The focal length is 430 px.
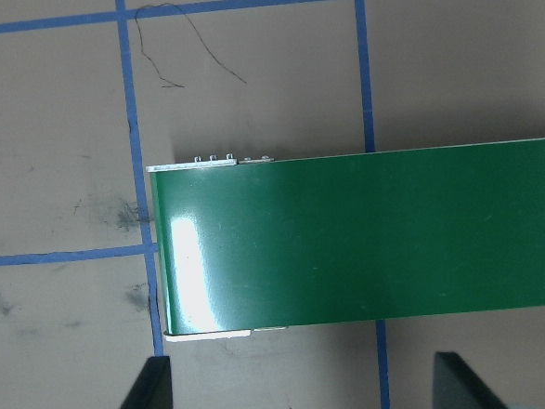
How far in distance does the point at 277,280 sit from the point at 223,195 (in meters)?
0.091

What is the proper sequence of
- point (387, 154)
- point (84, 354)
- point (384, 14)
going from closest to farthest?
point (387, 154) < point (384, 14) < point (84, 354)

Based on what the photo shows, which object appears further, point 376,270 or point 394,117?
point 394,117

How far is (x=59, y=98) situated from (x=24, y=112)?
0.040m

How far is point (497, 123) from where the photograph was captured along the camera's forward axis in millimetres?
446

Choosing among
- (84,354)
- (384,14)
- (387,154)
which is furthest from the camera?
(84,354)

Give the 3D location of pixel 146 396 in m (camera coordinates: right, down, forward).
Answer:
(-0.035, 0.053, 0.118)

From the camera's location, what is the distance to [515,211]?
0.387 meters

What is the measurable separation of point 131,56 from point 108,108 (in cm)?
5.9

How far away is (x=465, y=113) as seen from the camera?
446 mm

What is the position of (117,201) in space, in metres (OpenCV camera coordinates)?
(-0.164, -0.003, 0.453)

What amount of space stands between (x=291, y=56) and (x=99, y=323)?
351mm

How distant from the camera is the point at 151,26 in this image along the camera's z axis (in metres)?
0.438

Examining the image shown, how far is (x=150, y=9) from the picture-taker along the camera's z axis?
1.433 ft

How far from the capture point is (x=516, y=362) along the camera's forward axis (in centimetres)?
46.7

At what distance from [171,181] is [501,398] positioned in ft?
1.388

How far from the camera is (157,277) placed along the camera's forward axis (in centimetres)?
46.0

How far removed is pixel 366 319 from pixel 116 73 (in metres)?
0.347

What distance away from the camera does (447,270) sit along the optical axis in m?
0.390

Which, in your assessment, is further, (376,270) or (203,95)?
(203,95)

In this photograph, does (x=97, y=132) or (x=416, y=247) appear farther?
(x=97, y=132)

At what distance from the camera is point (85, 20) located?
0.437 m

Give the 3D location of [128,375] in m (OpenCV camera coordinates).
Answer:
(-0.159, 0.188, 0.469)
